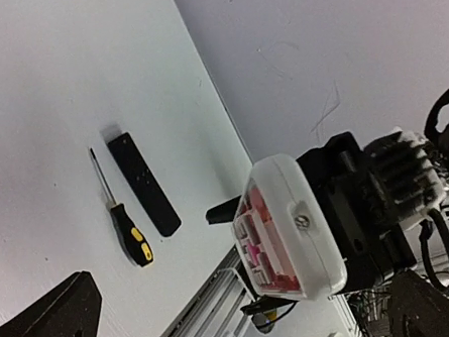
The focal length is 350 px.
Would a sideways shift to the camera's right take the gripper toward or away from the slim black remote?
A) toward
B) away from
B)
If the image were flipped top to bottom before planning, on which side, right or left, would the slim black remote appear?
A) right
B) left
B)
